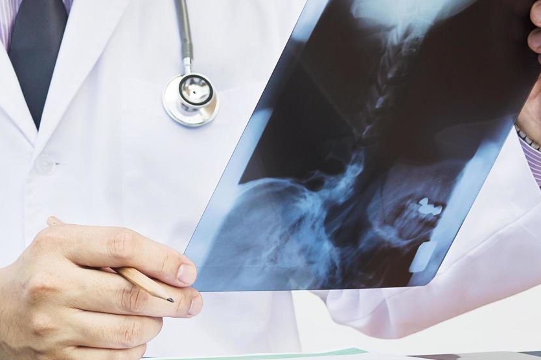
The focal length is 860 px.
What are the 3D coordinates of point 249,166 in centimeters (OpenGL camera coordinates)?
(-2, 1, -62)

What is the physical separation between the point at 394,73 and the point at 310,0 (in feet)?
0.33

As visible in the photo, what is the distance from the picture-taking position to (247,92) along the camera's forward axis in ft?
3.66

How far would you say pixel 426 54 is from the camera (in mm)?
686

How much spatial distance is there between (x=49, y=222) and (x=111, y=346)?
0.41 feet

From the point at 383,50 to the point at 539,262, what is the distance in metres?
0.36

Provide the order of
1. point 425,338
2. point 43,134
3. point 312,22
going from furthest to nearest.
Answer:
point 425,338 → point 43,134 → point 312,22

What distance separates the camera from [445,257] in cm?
88

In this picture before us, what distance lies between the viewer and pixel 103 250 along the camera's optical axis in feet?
2.00

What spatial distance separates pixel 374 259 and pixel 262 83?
18.1 inches

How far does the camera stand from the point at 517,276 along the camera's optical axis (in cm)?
94

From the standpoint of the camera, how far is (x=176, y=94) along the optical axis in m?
1.05

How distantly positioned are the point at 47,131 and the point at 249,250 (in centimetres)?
40

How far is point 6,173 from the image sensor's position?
3.22ft

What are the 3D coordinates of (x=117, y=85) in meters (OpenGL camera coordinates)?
(-0.19, 0.12, -1.05)

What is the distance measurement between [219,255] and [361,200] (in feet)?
0.45

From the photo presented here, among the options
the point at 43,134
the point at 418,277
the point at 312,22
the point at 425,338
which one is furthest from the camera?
the point at 425,338

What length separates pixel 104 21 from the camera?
3.42 ft

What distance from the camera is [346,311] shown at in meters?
1.14

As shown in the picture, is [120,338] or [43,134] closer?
[120,338]

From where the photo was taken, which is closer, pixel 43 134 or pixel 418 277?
pixel 418 277

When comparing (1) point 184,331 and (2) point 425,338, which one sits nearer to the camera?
(1) point 184,331

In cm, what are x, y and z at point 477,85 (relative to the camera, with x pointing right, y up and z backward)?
(17, 8, -73)
